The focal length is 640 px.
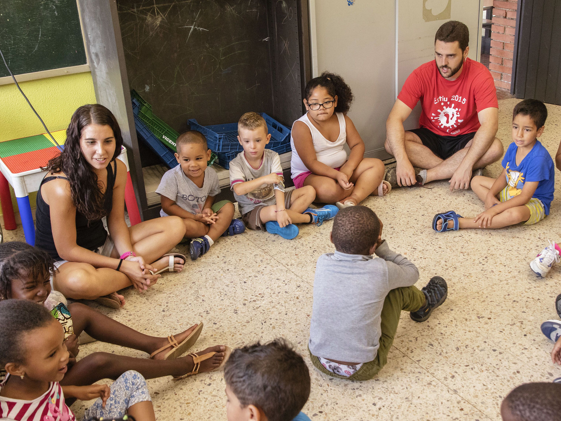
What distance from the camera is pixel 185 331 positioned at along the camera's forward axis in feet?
7.81

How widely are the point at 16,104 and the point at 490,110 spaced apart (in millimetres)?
2555

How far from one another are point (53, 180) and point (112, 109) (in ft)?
3.05

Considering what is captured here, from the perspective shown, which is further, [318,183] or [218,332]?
[318,183]

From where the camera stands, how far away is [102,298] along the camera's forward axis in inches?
109

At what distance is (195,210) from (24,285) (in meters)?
1.35

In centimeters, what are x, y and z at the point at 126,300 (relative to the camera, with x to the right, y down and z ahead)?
(-65, 39, 279)

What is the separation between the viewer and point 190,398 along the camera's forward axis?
216cm

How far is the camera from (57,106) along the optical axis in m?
3.58

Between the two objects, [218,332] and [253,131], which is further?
[253,131]

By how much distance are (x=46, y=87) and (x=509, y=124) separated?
3.02m

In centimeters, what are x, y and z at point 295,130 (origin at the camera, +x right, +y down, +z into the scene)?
(8, -43, 345)

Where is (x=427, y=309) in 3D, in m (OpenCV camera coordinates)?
(0.58, 0.39, 2.47)

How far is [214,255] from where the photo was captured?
10.3 ft

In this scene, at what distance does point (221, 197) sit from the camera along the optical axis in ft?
11.7

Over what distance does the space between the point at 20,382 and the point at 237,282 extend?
1297mm

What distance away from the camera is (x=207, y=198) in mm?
3290

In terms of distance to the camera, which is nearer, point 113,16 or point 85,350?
point 85,350

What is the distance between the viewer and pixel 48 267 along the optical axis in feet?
6.90

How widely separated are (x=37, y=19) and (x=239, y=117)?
1307mm

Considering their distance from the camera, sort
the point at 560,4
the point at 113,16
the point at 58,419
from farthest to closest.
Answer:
the point at 560,4 → the point at 113,16 → the point at 58,419

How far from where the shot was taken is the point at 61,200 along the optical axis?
2.58m

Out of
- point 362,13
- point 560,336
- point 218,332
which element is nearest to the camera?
point 560,336
